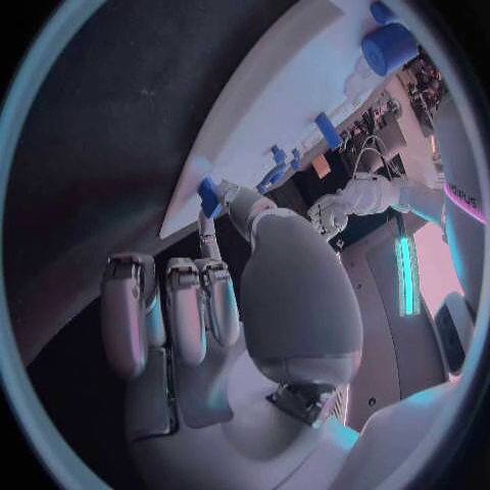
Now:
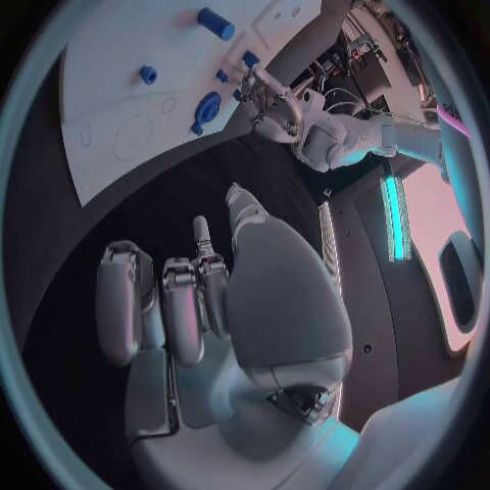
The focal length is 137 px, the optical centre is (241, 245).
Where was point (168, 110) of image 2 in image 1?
[254, 174]
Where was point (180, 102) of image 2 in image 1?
[263, 168]
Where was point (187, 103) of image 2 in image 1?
[266, 169]
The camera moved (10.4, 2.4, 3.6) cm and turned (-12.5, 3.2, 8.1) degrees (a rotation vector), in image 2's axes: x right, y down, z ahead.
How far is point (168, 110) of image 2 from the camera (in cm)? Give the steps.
Same point in image 1: (254, 174)
Lens distortion: too large to triangulate
Estimated depth ~ 15.3 cm
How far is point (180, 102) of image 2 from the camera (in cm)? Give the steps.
Same point in image 1: (263, 168)
Lens distortion: too large to triangulate
Estimated depth ~ 15.8 cm
